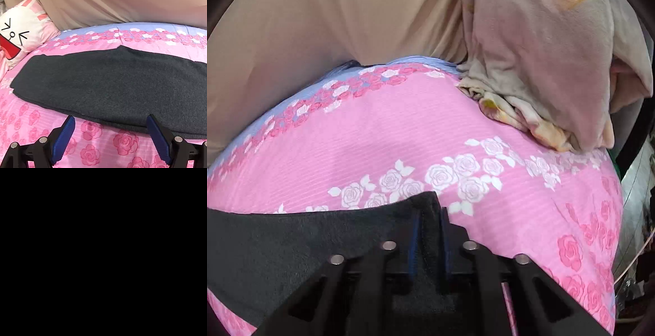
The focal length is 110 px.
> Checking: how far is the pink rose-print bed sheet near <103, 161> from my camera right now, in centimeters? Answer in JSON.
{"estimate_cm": 12.5}
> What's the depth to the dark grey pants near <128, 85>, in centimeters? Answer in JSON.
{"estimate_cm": 19.9}
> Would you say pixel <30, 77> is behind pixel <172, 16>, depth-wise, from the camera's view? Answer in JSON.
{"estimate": false}
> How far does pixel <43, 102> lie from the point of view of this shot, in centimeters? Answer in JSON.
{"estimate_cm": 19.4}
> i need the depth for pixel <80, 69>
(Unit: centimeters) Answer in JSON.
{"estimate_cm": 25.3}
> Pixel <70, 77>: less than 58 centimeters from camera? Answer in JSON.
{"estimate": true}
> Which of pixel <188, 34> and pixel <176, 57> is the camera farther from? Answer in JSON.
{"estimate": "pixel <188, 34>"}
